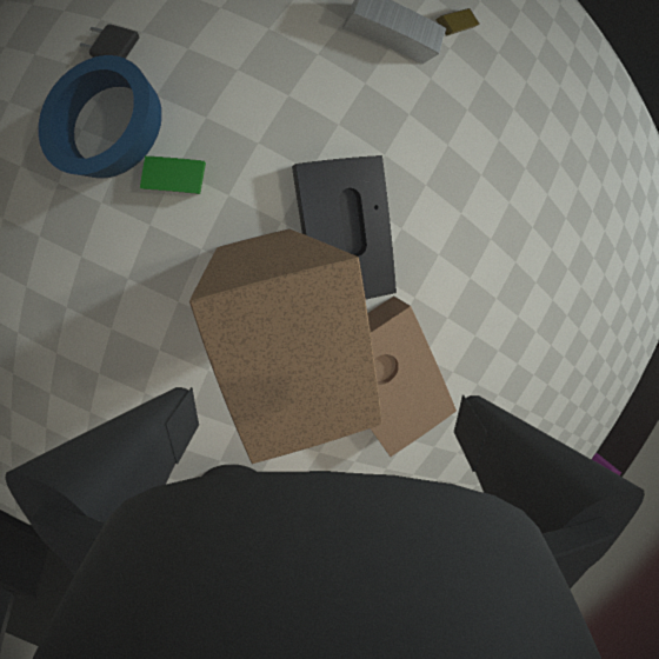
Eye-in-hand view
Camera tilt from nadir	25 deg
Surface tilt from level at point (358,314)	0 deg
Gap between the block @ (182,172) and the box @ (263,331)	2 inches
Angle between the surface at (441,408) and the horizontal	0 deg
